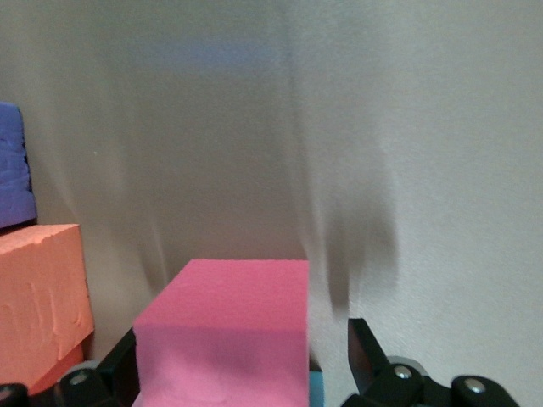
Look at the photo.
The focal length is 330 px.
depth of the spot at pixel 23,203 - 165 millimeters
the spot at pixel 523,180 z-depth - 146 millimeters
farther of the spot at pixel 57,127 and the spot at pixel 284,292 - the spot at pixel 57,127
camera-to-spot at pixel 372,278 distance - 161 millimeters
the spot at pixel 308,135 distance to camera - 152 millimeters
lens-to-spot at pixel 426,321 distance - 162 millimeters
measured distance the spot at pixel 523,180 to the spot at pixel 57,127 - 224 millimeters
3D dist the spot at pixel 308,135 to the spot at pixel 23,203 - 147 millimeters
